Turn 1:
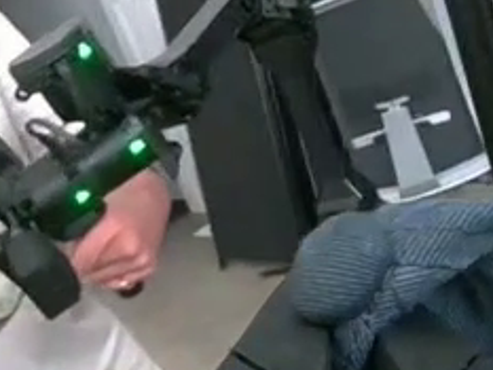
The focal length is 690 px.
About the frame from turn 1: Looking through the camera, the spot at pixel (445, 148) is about 2.08 meters away.
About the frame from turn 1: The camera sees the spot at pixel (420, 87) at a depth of 2.07 meters.
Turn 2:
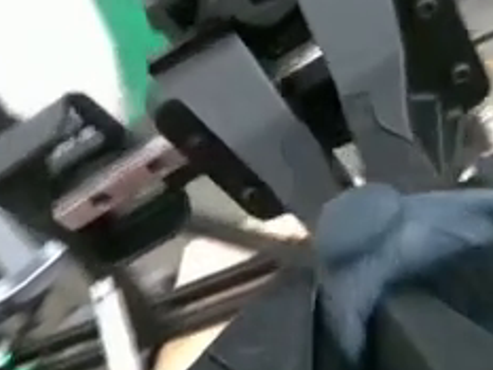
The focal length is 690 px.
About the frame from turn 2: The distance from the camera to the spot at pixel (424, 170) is 0.14 meters.
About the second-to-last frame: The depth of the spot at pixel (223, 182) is 3.36 meters.
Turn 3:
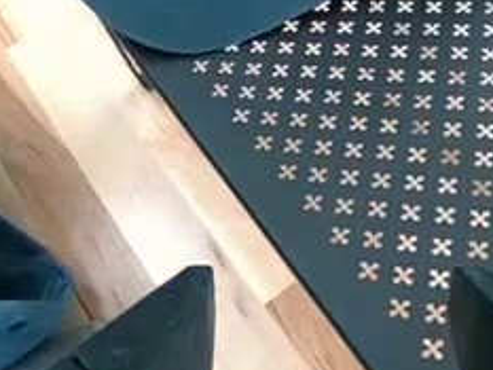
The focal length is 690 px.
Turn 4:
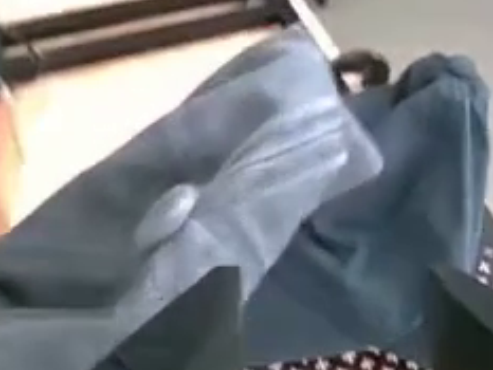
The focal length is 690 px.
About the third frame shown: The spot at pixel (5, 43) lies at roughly 0.55 meters from the camera.
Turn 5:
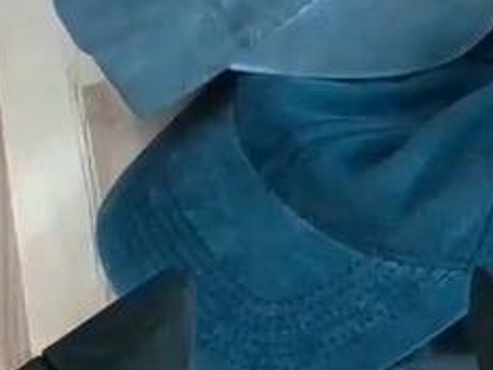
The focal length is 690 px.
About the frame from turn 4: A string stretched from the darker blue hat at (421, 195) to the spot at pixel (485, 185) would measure 0.03 meters.
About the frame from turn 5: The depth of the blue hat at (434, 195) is 0.24 meters.
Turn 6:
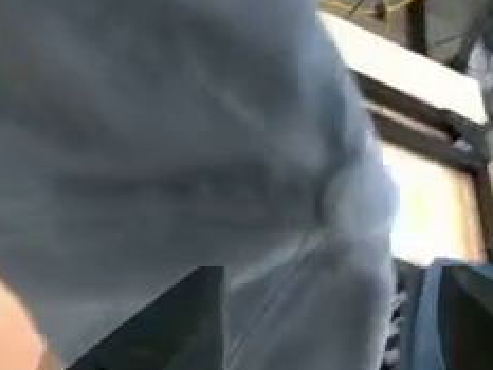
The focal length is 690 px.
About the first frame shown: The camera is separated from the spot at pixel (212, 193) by 3.45 meters.
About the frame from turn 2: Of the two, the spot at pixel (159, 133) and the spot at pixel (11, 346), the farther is the spot at pixel (11, 346).
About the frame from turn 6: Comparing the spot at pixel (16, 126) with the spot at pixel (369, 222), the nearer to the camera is the spot at pixel (369, 222).
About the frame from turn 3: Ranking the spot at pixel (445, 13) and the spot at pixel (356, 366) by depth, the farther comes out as the spot at pixel (356, 366).
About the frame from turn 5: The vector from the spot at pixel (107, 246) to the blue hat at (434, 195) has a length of 0.14 meters.
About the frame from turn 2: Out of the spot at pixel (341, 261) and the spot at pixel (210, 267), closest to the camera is the spot at pixel (341, 261).
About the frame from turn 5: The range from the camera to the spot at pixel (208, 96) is 0.30 meters.
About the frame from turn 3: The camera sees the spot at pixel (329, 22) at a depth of 0.28 meters.
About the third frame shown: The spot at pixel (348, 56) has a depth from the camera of 0.27 meters.
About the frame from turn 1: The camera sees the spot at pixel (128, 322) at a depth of 3.37 meters.
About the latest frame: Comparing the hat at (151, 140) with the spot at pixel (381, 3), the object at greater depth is the spot at pixel (381, 3).
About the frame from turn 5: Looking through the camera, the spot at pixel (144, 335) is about 0.08 meters away.
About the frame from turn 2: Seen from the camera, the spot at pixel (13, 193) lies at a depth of 0.19 meters.
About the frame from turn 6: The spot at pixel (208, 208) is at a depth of 0.14 meters.
